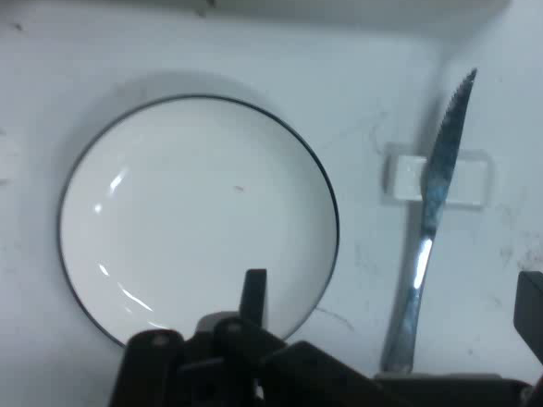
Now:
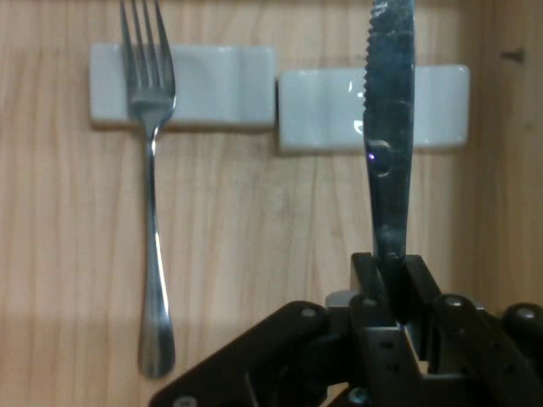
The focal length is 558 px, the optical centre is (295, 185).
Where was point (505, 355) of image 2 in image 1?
on the gripper
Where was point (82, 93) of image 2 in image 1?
out of view
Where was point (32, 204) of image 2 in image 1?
out of view
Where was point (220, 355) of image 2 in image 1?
on the gripper
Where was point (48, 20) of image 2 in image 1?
out of view
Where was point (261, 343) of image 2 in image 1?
on the gripper
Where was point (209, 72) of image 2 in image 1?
out of view
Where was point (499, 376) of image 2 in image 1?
on the gripper
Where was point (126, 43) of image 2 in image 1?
out of view
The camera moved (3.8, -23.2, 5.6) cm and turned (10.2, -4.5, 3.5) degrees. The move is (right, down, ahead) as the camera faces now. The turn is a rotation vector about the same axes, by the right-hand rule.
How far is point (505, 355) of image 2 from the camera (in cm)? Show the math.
Same point in image 1: it moves with the camera, so can't triangulate
Depth by eye ≈ 10.9 cm
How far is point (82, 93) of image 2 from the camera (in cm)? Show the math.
Same point in image 1: out of view, so can't triangulate
Depth by eye ≈ 35.6 cm
